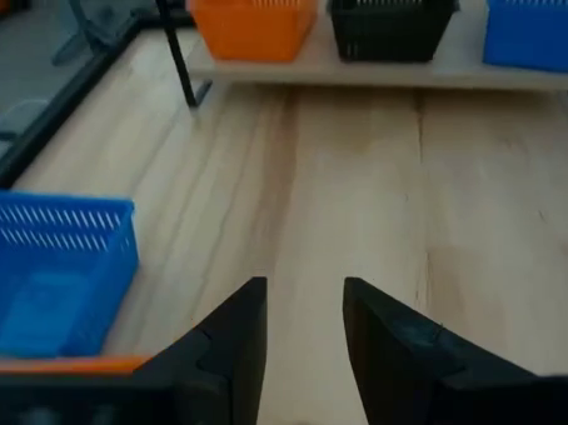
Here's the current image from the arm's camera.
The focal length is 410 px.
Where does the shelf board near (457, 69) sit relative to the end effector, in its frame, along all three axes?
right by 6.2 inches, up by 2.6 inches and forward by 12.1 inches

Where does the blue basket near (4, 281) sit laterally compared with the fingertips?
left by 8.8 inches

Ignoring left-right and up-down, how far ahead of the fingers along the gripper's axis is the blue basket near (4, 281)?
7.3 inches

